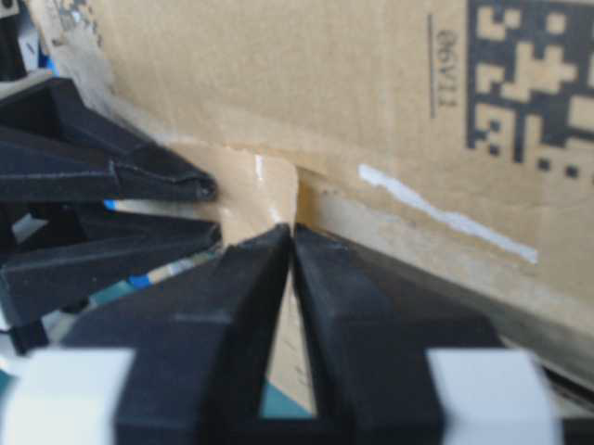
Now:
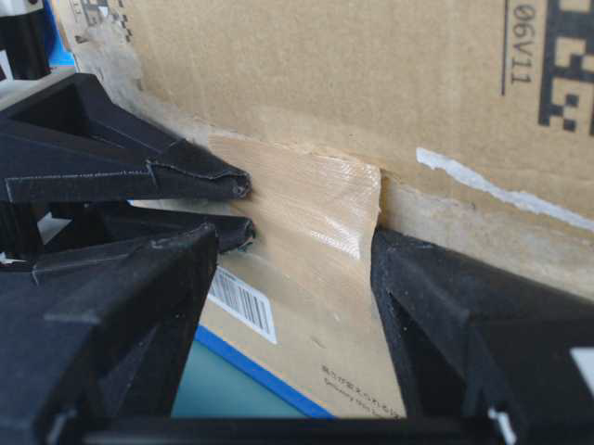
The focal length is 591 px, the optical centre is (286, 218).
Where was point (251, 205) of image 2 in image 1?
[218, 208]
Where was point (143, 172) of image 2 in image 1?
[106, 173]
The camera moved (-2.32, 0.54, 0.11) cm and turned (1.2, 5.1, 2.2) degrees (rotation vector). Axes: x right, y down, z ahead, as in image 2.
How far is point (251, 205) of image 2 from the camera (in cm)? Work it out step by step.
Match in image 1: (218, 208)
Lens distortion: small
With the camera's turn undone = (218, 208) rotated by (-1.2, -5.1, -2.2) degrees = (164, 224)
Shift in x = 164 − 251 = -87 px
Pixels from centre = 164 − 286 = -122 px
Depth = (focal length × move right − pixels from centre × move ahead) ÷ shift = (591 × (-2.32) − (-122) × 0.11) ÷ (-87) = (-1371.12 − (-13.42)) ÷ (-87) = -1357.7 ÷ (-87) = 15.6 cm
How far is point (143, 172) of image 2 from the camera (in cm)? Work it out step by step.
Match in image 1: (106, 173)
Lens distortion: small
With the camera's turn undone = (106, 173) rotated by (-1.2, -5.1, -2.2) degrees = (46, 192)
Shift in x = 46 − 143 = -97 px
Pixels from centre = 46 − 286 = -240 px
Depth = (focal length × move right − pixels from centre × move ahead) ÷ shift = (591 × (-2.32) − (-240) × 0.11) ÷ (-97) = (-1371.12 − (-26.4)) ÷ (-97) = -1344.72 ÷ (-97) = 13.9 cm
